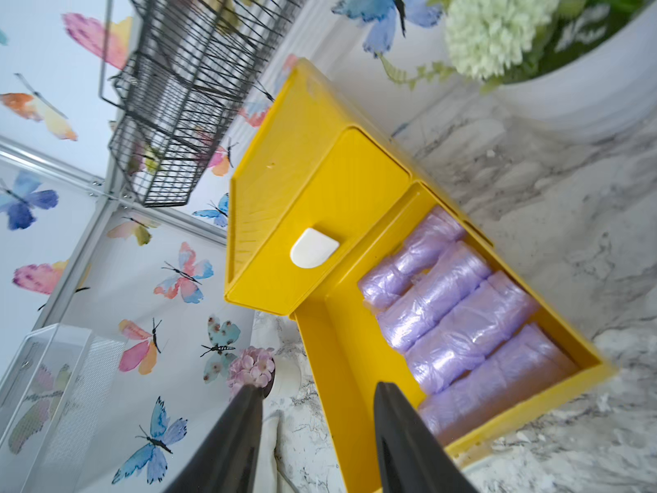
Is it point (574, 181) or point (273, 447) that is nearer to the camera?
point (574, 181)

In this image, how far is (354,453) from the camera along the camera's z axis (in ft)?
0.760

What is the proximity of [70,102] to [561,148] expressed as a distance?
69.9cm

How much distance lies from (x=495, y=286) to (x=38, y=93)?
0.690 meters

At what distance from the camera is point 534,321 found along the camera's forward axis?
7.42 inches

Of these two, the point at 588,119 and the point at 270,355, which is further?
the point at 270,355

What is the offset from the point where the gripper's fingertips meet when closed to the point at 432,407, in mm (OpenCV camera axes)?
(80, 59, 110)

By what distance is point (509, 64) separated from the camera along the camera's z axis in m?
0.199

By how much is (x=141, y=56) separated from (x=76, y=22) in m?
0.090

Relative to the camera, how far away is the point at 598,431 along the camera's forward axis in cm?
21.6

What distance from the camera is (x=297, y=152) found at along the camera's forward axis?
0.771ft

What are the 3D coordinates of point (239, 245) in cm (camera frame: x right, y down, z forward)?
(-9.3, -0.1, 28.0)

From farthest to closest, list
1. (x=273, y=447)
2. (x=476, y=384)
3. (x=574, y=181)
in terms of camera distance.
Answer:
(x=273, y=447)
(x=574, y=181)
(x=476, y=384)

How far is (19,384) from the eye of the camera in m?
0.397

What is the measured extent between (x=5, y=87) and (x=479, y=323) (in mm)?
732

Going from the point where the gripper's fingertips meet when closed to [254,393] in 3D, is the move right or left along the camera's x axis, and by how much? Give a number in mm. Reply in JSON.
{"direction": "left", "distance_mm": 19}

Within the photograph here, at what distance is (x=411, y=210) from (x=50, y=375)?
619mm

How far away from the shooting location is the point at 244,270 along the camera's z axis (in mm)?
238

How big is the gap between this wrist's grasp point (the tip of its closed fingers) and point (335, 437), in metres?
0.170

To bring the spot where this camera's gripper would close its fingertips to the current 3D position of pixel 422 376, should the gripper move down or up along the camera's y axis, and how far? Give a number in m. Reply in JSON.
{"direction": "down", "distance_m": 0.042}

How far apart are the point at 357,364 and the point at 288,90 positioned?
30.1 centimetres

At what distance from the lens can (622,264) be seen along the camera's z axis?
9.30 inches

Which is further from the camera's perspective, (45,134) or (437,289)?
(45,134)

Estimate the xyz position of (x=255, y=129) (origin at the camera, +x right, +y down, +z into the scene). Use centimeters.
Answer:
(-13.4, -19.9, 49.3)

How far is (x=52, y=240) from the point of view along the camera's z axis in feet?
1.709

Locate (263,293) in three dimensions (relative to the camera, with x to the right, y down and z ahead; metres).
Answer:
(-0.062, 0.041, 0.261)

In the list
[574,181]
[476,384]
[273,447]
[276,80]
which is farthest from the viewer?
[273,447]
